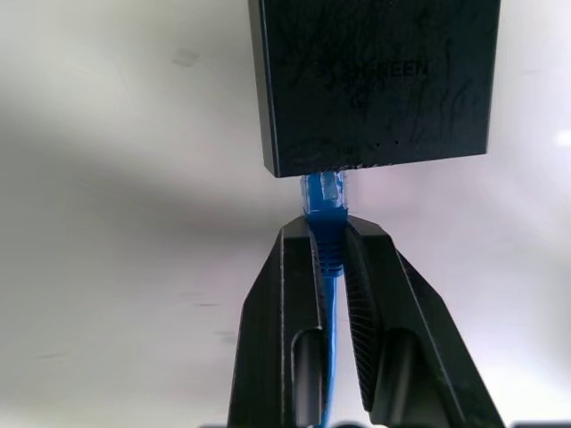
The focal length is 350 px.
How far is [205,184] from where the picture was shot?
9.5 cm

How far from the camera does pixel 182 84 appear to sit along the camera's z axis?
0.086 m

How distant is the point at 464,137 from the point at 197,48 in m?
0.063

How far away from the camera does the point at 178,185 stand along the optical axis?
0.308 feet

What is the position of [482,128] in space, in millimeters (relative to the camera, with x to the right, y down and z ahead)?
(42, -18, 73)

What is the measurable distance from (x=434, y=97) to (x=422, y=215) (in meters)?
0.041

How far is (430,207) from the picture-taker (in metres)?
0.101

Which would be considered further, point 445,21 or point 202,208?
point 202,208

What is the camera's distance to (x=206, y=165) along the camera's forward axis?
0.306 ft

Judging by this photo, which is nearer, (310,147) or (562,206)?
(310,147)

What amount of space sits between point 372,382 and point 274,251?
32 millimetres

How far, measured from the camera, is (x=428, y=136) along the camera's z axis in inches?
2.79

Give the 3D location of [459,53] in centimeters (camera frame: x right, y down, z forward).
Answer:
(3.5, -3.2, 6.9)

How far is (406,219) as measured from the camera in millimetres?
102

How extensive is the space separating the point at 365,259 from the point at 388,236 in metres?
0.011

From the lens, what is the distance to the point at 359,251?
75 mm

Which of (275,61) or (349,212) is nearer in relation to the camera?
(275,61)

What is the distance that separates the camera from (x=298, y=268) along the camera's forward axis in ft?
0.225

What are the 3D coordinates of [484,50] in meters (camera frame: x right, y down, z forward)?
(0.041, -0.033, 0.070)

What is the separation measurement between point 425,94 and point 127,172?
7.3 centimetres

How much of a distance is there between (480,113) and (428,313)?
0.042m
